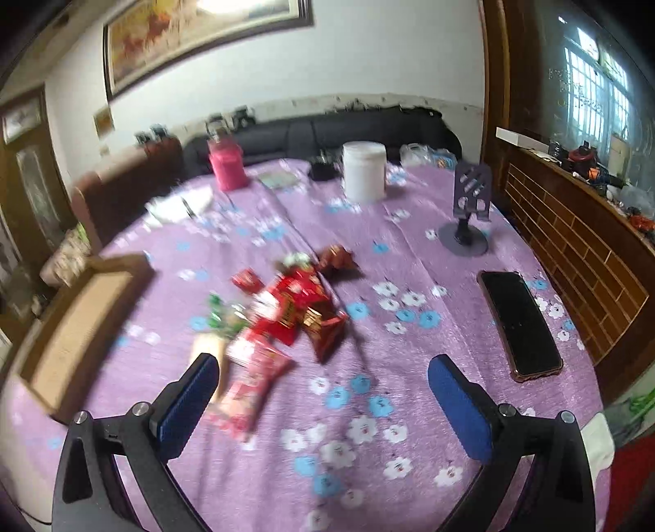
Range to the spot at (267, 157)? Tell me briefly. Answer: Close to 137.7cm.
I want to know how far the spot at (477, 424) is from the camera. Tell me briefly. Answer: 6.1cm, roughly.
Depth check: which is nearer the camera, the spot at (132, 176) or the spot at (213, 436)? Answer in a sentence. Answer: It looks like the spot at (213, 436) is nearer.
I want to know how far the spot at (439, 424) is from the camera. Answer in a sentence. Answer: I'd say 16.7cm.
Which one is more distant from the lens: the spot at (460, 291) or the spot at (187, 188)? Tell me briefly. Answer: The spot at (187, 188), I'd say.
